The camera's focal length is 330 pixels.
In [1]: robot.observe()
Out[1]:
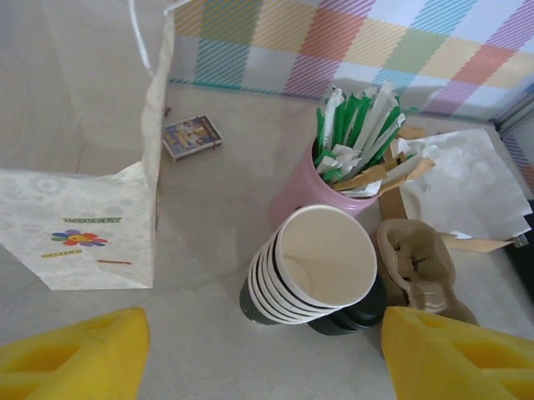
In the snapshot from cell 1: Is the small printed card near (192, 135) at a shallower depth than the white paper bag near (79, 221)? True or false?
false
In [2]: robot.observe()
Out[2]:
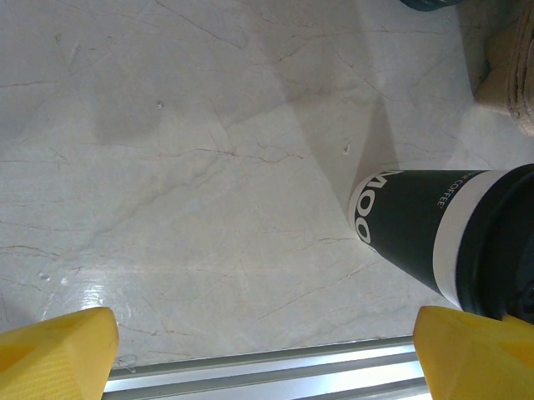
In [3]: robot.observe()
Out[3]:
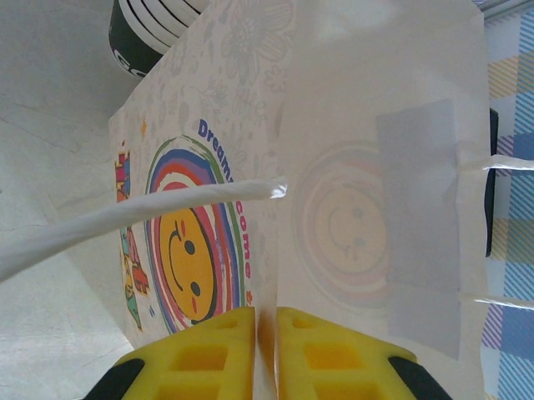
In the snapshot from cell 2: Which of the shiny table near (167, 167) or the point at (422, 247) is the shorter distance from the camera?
the point at (422, 247)
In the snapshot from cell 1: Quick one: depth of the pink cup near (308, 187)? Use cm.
about 38.0 cm
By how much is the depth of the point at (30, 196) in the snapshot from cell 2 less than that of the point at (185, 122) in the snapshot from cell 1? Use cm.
33.4 cm
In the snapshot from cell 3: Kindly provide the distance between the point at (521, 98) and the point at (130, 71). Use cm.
about 76.4 cm
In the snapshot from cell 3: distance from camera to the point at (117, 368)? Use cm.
about 6.1 cm
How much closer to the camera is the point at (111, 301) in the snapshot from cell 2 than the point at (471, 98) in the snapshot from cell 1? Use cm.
54.4 cm
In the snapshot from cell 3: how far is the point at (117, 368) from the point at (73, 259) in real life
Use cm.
about 26.8 cm
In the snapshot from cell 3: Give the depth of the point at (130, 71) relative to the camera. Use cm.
about 30.0 cm
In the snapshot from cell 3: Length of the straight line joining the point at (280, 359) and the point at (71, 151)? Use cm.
about 29.0 cm
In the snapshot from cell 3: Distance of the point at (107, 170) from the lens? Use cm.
about 30.2 cm
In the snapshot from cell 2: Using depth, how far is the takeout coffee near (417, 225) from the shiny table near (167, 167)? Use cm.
about 15.3 cm
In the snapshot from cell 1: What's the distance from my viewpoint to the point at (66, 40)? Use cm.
about 31.0 cm
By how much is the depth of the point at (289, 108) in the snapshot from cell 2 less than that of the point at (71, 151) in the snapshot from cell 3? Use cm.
6.0 cm
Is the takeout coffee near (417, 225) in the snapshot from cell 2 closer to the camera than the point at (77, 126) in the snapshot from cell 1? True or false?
true
